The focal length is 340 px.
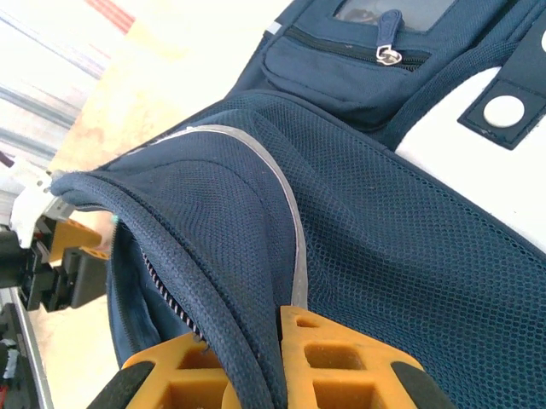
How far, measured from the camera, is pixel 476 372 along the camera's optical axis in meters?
0.122

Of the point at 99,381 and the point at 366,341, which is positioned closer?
the point at 366,341

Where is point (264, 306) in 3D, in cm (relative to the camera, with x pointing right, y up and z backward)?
(-0.1, -2.1, -6.9)

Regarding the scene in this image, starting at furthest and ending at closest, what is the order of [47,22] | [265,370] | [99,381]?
[47,22], [99,381], [265,370]

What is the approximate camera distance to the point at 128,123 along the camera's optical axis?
501 mm

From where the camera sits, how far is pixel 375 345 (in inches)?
2.76

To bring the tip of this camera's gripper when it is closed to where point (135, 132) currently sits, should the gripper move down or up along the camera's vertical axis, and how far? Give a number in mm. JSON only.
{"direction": "up", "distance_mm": 135}

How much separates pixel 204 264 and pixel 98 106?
0.618 m

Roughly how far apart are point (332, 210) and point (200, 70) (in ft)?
1.166

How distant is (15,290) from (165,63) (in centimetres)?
43.5

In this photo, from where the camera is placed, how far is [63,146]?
2.023 feet

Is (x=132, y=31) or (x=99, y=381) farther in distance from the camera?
(x=132, y=31)

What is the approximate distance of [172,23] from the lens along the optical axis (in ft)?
1.701

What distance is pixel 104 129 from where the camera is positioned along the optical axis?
0.542m

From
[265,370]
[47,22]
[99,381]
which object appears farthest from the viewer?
[47,22]

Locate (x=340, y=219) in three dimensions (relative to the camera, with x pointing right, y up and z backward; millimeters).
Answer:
(31, -8, -151)

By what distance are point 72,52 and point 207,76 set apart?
349 millimetres

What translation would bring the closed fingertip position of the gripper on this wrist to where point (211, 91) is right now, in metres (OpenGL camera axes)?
(-0.074, 0.169, -0.316)

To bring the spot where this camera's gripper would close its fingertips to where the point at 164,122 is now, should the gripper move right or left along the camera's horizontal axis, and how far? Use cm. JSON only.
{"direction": "left", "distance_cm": 14.4}

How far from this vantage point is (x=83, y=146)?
1.869 ft

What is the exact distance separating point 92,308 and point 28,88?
0.431 meters

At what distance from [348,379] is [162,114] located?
45.4cm

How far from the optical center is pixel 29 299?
0.319 metres

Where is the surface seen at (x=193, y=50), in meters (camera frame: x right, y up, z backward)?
(-0.107, 0.210, -0.462)

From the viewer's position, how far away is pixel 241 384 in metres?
0.054

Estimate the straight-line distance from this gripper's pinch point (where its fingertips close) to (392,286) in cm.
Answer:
7.1

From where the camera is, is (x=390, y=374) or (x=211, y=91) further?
(x=211, y=91)
